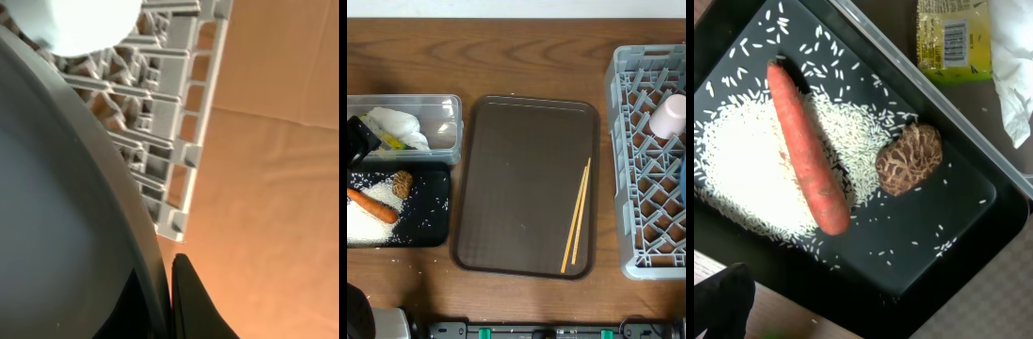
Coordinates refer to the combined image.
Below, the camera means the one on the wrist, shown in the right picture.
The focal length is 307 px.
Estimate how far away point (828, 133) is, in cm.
24.2
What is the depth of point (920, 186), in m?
0.27
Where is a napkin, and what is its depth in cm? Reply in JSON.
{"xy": [1023, 47], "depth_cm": 22.5}
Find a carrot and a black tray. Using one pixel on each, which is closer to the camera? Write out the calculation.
Carrot: pixel (807, 150), depth ≈ 22.0 cm
Black tray: pixel (973, 235), depth ≈ 29.7 cm
Comparison: 22.0 < 29.7
Closer to the camera: carrot
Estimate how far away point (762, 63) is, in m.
0.22
